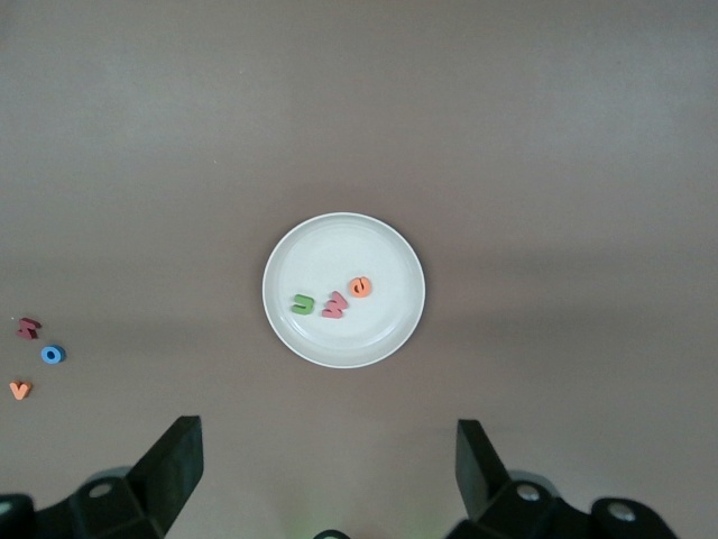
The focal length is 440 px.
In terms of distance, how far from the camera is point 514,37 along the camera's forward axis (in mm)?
484

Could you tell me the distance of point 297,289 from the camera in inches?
21.55

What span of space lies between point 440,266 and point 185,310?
13.08 inches

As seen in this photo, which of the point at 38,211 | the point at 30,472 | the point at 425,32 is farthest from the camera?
the point at 30,472

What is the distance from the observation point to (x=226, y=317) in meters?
0.56

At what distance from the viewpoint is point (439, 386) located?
588mm

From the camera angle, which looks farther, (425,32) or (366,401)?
(366,401)

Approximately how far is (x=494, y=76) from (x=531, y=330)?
1.041 ft

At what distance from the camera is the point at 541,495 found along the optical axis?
10.2cm

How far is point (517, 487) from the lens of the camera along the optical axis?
106 mm

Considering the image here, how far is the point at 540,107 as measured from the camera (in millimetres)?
502

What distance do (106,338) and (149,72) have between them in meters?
0.34

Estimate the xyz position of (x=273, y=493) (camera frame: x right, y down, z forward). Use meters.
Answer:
(-0.130, 0.326, 0.633)

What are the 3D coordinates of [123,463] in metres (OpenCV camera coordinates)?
(-0.342, 0.276, 0.619)

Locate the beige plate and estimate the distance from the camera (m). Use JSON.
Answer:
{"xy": [337, 241], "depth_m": 0.533}

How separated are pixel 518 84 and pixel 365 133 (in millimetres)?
185

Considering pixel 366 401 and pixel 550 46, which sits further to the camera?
pixel 366 401

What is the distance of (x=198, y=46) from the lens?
484 mm
